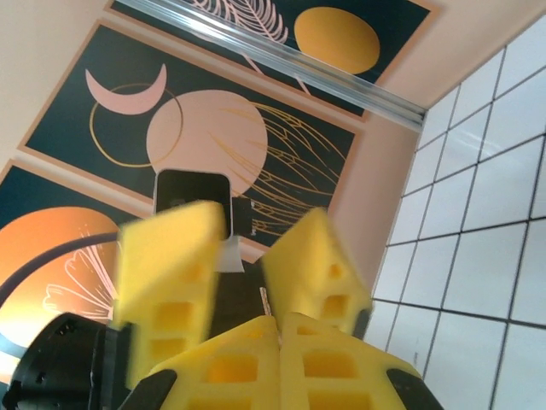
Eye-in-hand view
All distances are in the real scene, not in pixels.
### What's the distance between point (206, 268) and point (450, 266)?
Approx. 40.7 centimetres.

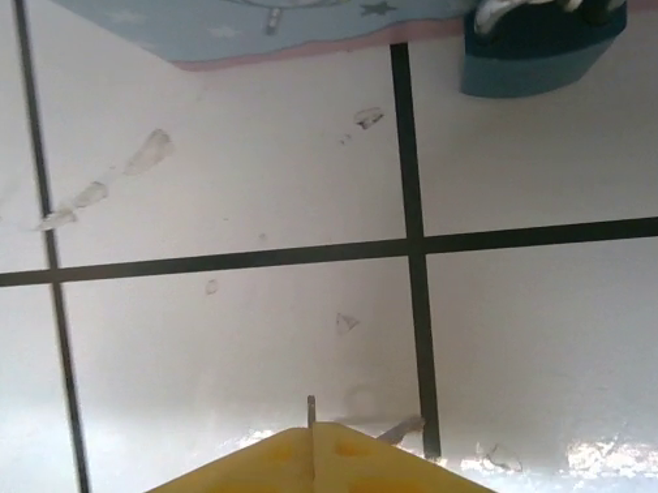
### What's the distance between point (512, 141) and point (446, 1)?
Approx. 3.4 centimetres.

